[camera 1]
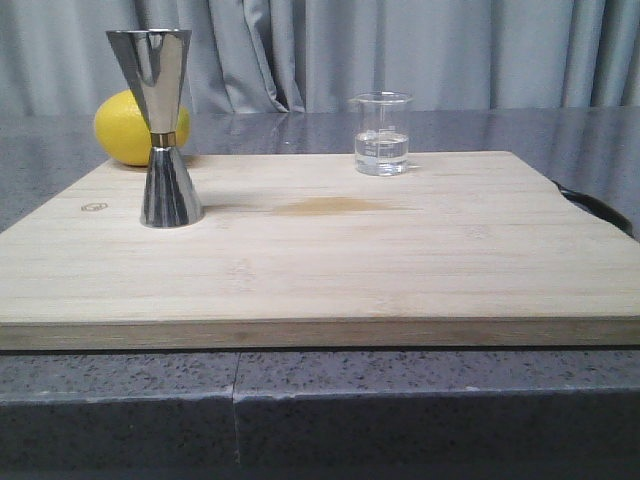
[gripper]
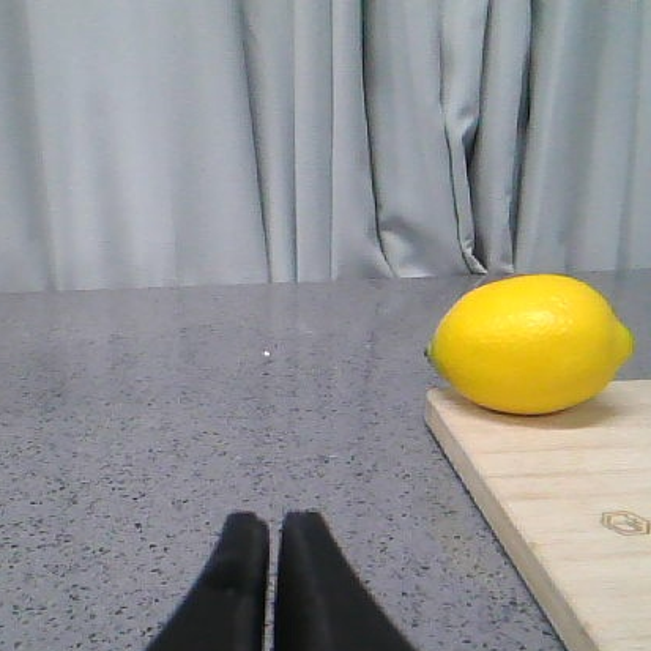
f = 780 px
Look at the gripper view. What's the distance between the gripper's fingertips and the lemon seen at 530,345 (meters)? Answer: 0.258 meters
